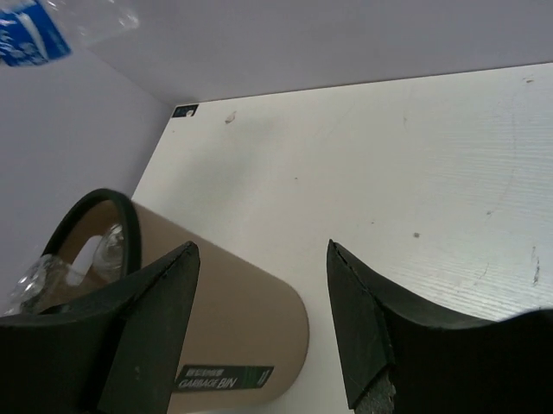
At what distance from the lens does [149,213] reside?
0.910 ft

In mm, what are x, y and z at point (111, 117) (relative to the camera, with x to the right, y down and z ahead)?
(-407, -232, 825)

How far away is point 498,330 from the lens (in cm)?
4.0

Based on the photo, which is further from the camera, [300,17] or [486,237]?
[300,17]

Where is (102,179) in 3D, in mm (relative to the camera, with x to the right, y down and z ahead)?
(-432, -80, 834)

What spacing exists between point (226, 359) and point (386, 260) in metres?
0.204

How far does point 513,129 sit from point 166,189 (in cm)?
64.0

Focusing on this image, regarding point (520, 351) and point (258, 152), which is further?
point (258, 152)

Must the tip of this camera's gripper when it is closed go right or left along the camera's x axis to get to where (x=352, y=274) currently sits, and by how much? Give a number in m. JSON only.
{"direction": "right", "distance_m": 0.030}

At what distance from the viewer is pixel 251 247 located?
52.0cm

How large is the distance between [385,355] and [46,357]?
0.062m

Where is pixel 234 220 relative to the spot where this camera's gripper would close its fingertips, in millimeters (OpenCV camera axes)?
(-64, -3, 420)

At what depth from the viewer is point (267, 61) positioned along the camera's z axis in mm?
559

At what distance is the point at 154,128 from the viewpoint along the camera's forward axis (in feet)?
2.971

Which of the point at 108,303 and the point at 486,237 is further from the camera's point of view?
the point at 486,237

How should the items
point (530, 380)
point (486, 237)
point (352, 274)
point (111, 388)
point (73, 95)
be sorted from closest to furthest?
point (530, 380) → point (111, 388) → point (352, 274) → point (486, 237) → point (73, 95)

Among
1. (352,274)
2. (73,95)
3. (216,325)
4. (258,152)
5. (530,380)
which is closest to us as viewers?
(530,380)

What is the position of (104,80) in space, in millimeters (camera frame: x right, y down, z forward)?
(-411, -316, 802)

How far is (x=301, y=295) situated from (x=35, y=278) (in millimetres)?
289

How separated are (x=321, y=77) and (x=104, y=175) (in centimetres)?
59.5

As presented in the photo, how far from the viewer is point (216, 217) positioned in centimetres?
60.3

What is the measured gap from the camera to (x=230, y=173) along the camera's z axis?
629mm

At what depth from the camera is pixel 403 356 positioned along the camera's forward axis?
6.1 cm

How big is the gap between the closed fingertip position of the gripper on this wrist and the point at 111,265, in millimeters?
222

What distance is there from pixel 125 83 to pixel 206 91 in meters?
0.245

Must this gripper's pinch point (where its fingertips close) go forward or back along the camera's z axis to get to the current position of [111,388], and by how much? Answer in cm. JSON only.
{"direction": "back", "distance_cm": 7.8}

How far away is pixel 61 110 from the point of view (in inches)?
29.53
